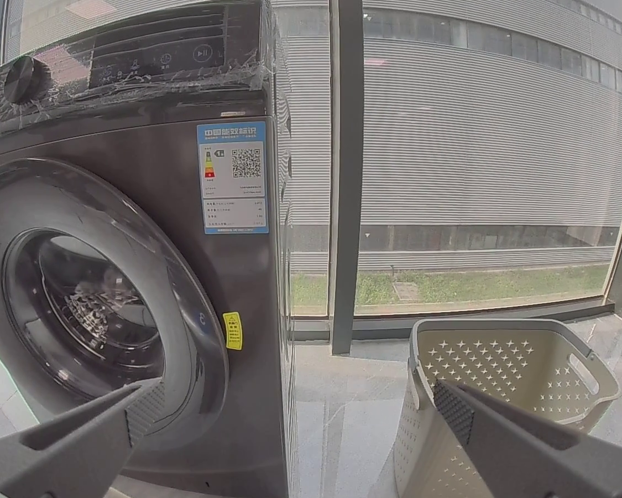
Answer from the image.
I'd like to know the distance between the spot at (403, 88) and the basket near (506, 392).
The basket near (506, 392) lies at a distance from the spot at (403, 88) of about 0.847 metres.
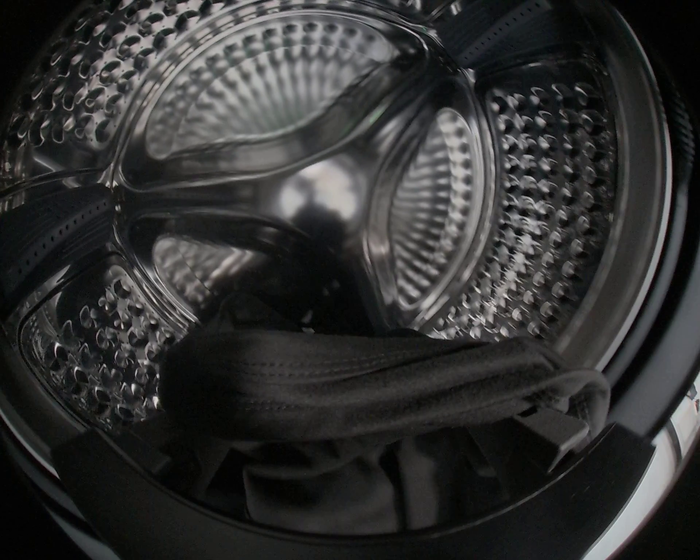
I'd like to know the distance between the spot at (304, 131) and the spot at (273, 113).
The spot at (273, 113) lies at a distance from the spot at (304, 131) of about 0.033 metres.
